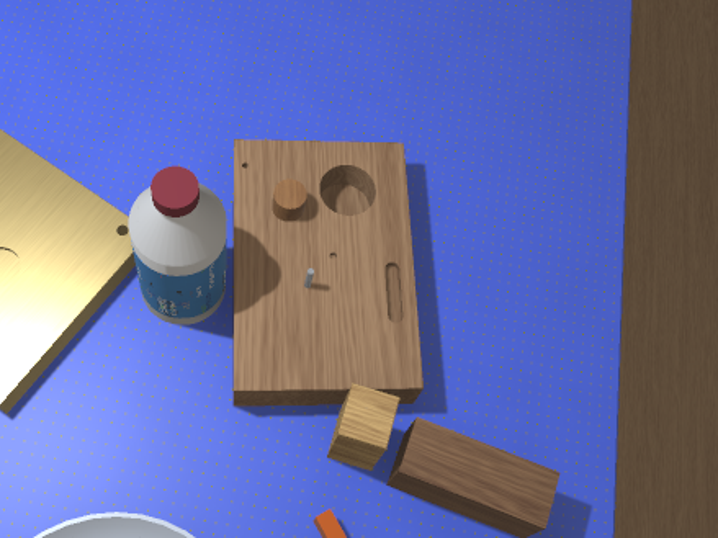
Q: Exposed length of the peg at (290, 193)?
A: 0.02 meters
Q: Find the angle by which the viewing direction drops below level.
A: 66°
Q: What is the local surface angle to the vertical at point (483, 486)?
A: 90°
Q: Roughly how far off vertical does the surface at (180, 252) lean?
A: 31°
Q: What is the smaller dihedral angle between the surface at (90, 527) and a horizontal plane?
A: 52°
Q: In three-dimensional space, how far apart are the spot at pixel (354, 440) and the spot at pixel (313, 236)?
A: 0.17 meters
